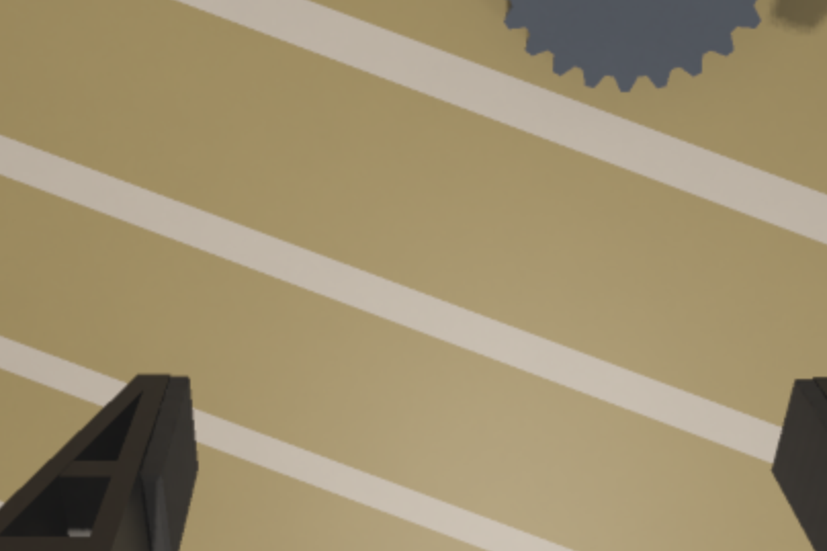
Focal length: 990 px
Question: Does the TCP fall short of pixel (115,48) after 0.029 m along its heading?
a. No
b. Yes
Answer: b. Yes

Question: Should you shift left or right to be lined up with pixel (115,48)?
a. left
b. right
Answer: a. left

